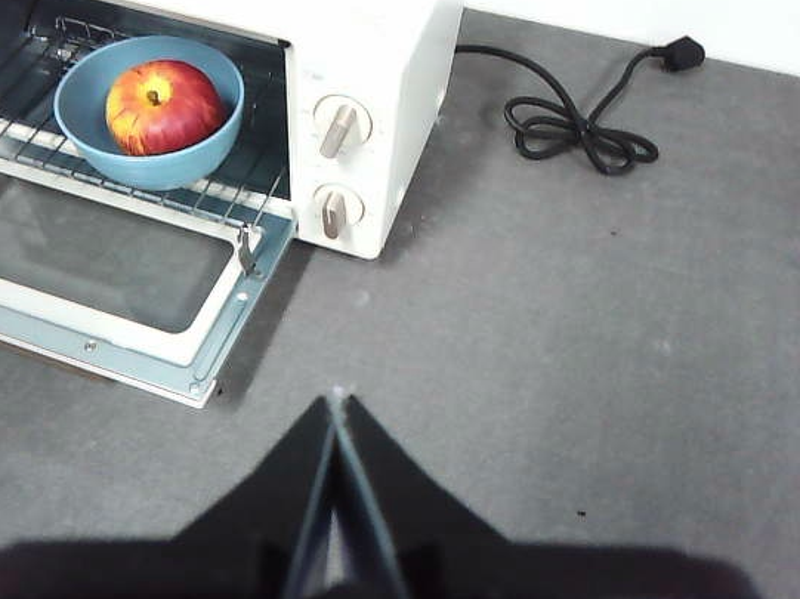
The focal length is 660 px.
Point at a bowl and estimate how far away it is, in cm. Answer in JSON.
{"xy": [82, 92], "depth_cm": 45.3}
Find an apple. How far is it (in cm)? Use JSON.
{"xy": [164, 104], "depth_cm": 41.8}
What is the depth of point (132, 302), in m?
0.503
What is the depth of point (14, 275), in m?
0.512
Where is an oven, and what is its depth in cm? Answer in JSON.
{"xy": [127, 284], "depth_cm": 51.3}
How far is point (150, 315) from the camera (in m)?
0.498
